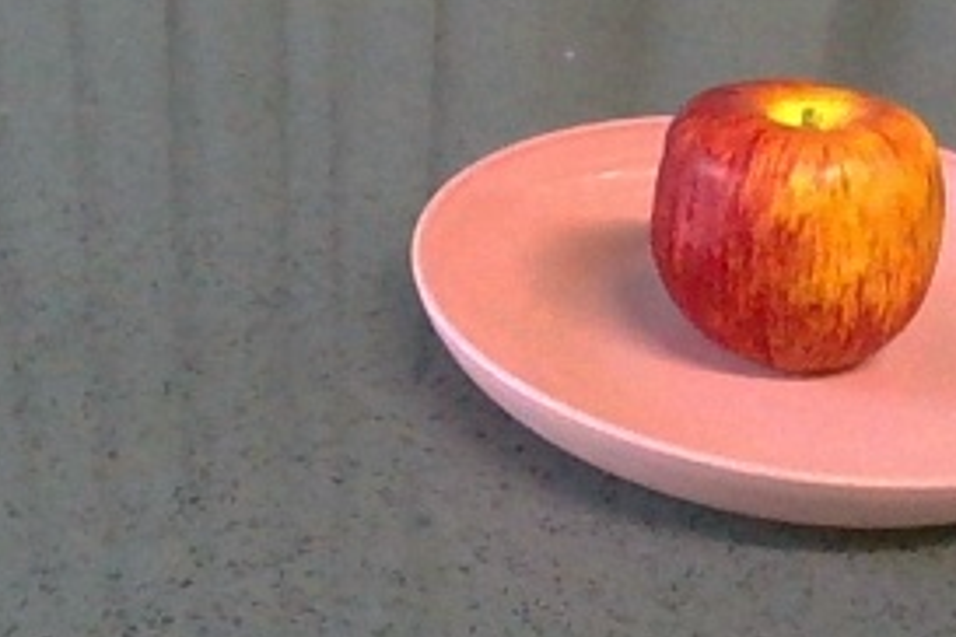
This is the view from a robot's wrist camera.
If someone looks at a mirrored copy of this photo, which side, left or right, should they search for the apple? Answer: Left.
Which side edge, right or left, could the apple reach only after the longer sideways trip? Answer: Left.
